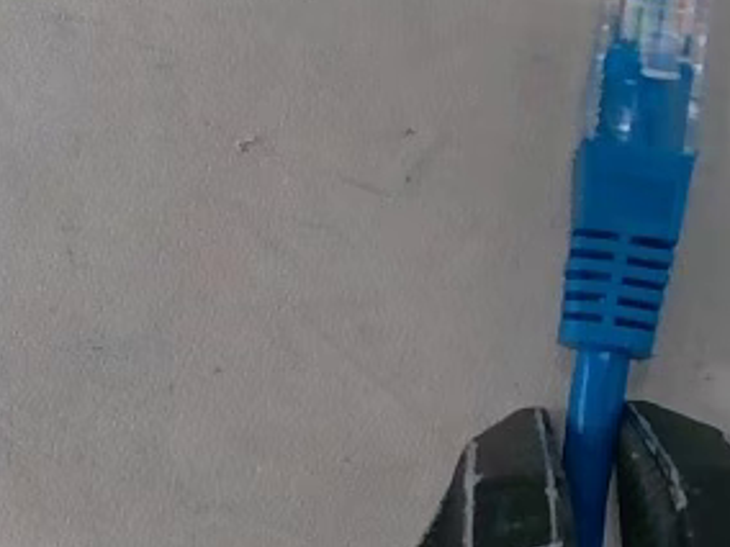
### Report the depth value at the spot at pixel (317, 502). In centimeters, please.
It's about 10.3 centimeters away.

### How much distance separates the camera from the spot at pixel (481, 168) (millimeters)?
Roughly 103 millimeters from the viewpoint.

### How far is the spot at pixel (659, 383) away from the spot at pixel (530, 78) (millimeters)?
My estimate is 33 millimeters.

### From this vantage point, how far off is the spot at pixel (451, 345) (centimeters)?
Depth: 10.2 centimeters.

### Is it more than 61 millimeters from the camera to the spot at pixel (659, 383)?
yes

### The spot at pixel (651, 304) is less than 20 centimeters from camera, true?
yes

